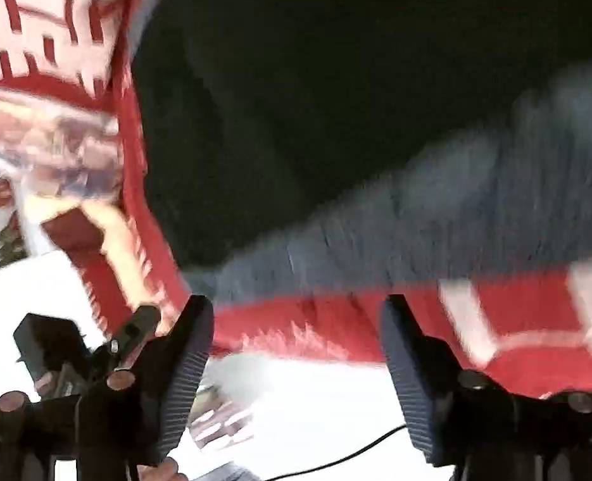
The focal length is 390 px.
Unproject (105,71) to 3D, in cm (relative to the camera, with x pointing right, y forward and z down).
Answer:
(-30.5, 52.4, -26.3)

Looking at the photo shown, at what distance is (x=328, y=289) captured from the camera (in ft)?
0.681

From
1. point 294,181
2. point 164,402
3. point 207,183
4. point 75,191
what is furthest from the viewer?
point 75,191

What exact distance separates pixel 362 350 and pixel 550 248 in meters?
0.187

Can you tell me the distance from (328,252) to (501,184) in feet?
0.329

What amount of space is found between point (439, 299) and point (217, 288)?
0.231 m

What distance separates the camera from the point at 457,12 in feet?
0.283

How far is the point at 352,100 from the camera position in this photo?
12.8 centimetres

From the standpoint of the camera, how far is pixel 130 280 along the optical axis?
2.745ft

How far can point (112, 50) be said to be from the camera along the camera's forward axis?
1.628ft

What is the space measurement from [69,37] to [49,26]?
0.038 metres

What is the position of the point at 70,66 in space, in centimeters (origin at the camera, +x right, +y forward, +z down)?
(-35.9, 49.7, -26.8)

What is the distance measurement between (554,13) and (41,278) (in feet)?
9.975

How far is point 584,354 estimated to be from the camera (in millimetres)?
106

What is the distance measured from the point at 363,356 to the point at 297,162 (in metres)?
0.165

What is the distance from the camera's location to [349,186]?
0.482 feet

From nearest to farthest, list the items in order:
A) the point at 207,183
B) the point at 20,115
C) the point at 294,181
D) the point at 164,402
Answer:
1. the point at 164,402
2. the point at 294,181
3. the point at 207,183
4. the point at 20,115

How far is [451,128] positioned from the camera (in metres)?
0.098

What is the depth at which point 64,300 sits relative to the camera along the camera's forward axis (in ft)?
8.143

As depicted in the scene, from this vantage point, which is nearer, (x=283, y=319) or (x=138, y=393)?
(x=138, y=393)

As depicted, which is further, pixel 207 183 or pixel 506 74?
pixel 207 183

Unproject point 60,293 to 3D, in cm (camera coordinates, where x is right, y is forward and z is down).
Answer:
(-171.5, 246.9, 42.3)

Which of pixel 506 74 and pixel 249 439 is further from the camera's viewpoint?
pixel 249 439
